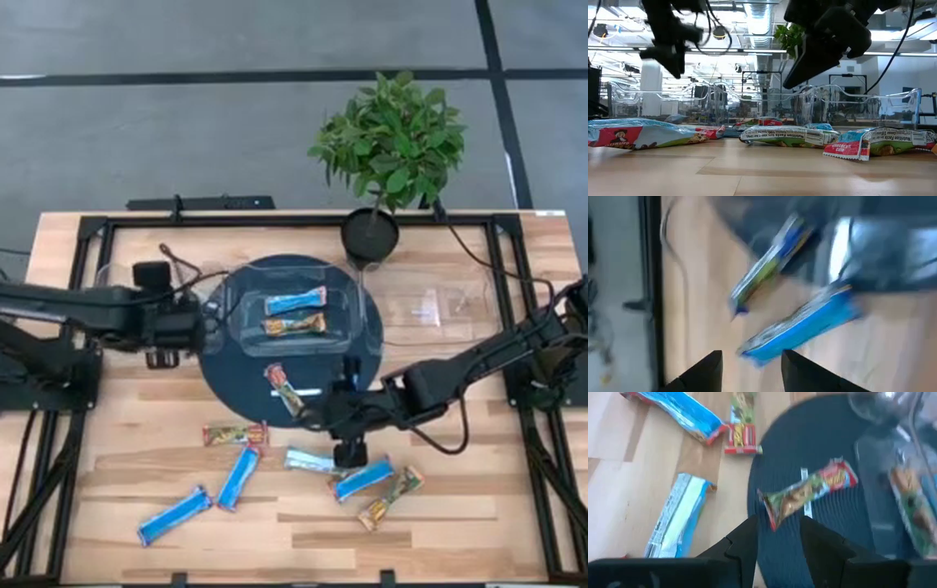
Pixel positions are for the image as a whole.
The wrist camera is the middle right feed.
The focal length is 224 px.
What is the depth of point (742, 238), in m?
0.252
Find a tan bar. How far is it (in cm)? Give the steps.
Location: (772, 261)
Opposite edges: (734, 312), (804, 220)
Size in the image = √((804 - 734)² + (312 - 220)²) = 116 px
Real size ≈ 12.8 cm
Distance from the camera = focal length · real size / size in the image = 224 · 12.8 / 116 = 24.7 cm
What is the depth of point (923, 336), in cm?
17.2
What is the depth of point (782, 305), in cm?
23.9
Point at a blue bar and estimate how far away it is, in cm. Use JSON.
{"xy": [800, 324], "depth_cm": 21.0}
